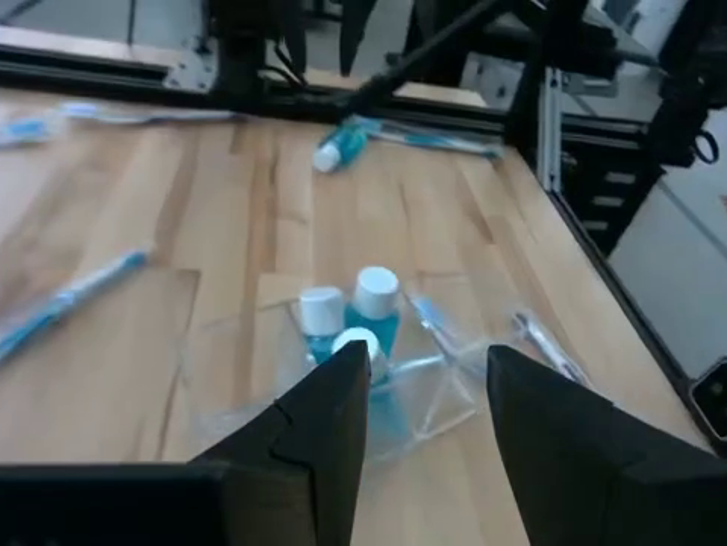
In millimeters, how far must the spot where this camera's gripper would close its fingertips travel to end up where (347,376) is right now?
28

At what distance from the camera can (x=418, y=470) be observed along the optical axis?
288 millimetres

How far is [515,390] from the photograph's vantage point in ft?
0.284

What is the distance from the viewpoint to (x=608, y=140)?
0.673m

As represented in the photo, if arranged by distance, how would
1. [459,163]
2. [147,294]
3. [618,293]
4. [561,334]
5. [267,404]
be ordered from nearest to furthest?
[267,404], [147,294], [561,334], [618,293], [459,163]

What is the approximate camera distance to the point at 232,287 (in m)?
0.379

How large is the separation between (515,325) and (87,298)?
1.051 ft

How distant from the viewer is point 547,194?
0.567 metres

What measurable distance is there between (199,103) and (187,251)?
25.9cm

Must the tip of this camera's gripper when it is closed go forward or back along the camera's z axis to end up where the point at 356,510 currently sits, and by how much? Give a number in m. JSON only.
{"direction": "forward", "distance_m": 0.157}

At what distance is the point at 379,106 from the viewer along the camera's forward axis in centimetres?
62.9

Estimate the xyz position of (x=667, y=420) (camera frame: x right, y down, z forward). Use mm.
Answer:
(220, 107, 342)

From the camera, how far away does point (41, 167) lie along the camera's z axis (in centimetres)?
45.3

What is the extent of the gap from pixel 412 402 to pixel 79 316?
0.231 m

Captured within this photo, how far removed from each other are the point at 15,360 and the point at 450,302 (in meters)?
0.301

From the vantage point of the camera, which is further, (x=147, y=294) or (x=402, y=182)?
(x=402, y=182)

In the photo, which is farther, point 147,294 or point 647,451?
point 147,294

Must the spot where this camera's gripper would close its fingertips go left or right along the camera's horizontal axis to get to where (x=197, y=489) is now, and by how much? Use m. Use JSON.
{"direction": "left", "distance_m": 0.027}

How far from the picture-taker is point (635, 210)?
736 millimetres

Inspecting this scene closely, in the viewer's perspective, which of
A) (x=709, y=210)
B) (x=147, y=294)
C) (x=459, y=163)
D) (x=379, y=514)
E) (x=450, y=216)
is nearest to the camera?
(x=379, y=514)

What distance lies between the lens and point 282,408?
0.075 m

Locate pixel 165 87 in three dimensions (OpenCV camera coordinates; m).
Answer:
(-0.225, -0.212, 0.570)

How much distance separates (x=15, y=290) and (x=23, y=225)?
0.246 ft

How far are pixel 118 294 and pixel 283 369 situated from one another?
0.134 m

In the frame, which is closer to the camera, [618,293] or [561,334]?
[561,334]

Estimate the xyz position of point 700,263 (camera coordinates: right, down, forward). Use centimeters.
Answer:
(141.4, -4.2, 198.3)

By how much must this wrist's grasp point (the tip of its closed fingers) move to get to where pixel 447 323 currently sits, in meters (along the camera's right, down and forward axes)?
(0.051, 0.020, 0.274)
